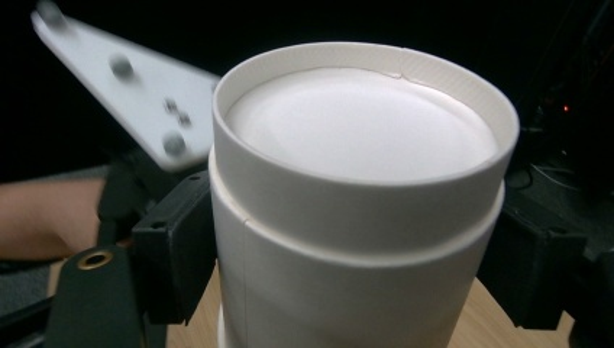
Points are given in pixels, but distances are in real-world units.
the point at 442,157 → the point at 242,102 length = 4.7 centimetres
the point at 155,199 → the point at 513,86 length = 146.8 centimetres
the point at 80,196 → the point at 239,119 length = 17.9 centimetres
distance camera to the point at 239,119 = 7.2 centimetres
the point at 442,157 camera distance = 6.5 centimetres
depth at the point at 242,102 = 7.6 centimetres
